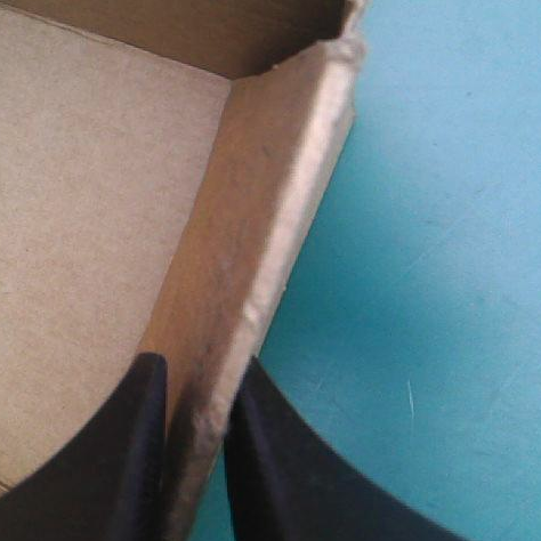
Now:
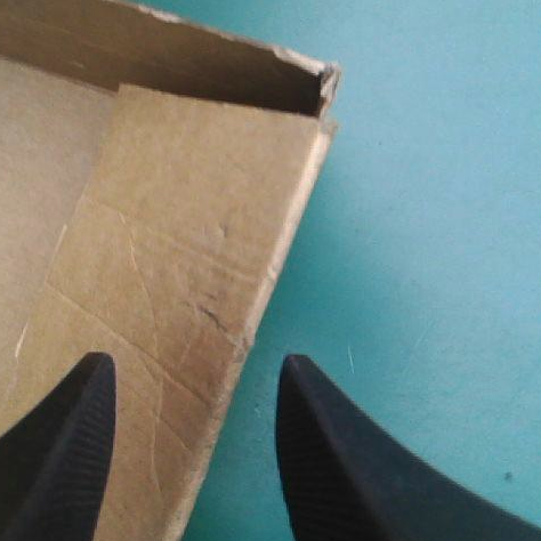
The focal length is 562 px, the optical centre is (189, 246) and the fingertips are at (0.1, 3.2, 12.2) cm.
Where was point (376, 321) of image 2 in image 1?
[449, 349]
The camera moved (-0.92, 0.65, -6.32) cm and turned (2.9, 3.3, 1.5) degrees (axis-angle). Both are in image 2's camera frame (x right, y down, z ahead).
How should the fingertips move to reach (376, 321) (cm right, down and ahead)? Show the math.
Same point in image 1: (449, 349)
Lens distortion: small
Without the rotation = (449, 349) rotated by (-2.9, -3.3, -1.5) degrees = (416, 369)
Disparity in y = 369 - 321 = 48 px
Pixels from centre = 369 - 246 = 123 px
Depth = (focal length * move down - pixels from centre * move ahead) / disparity = (562 * 0.65 - 123 * (-6.32)) / 48 = (365.3 - (-777.36)) / 48 = 1142.66 / 48 = 23.8 cm
Right of the camera = (x - centre x) * depth / focal length = (376 - 189) * 23.8 / 562 = 7.9 cm
Down from the camera = (y - centre y) * depth / focal length = (321 - 246) * 23.8 / 562 = 3.2 cm
Offset = (right, down, depth) - fingertips = (7.9, 3.2, 23.8) - (0.1, 3.2, 12.2) = (7.8, 0.0, 11.6) cm
Would the fingertips close on that exact spot? no
